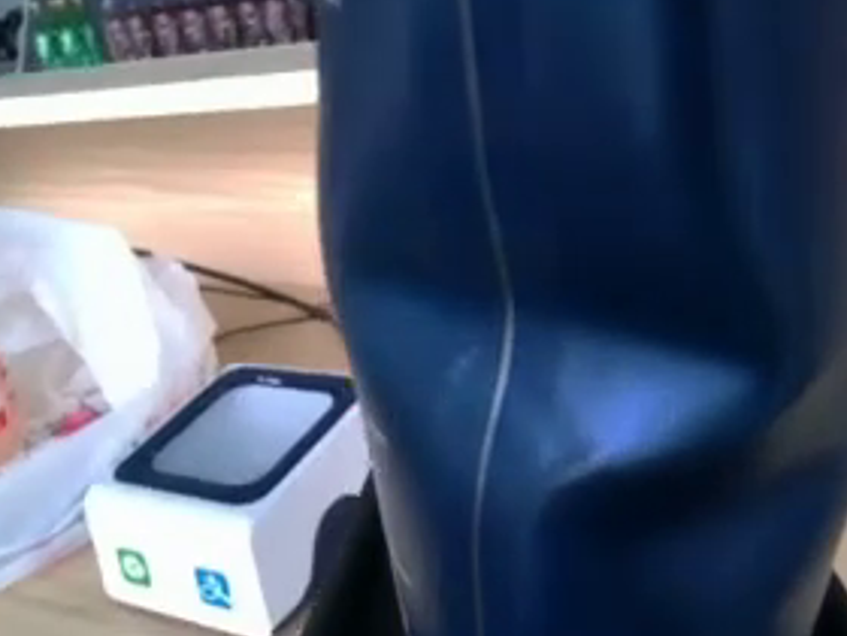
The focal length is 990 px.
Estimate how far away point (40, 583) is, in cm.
45.5
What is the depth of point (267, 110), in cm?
68.9
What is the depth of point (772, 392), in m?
0.05
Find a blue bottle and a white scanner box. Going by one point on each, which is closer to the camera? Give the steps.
Blue bottle: pixel (627, 74), depth ≈ 4.4 cm
White scanner box: pixel (210, 507), depth ≈ 38.1 cm
Depths: 4.4 < 38.1
Closer: blue bottle
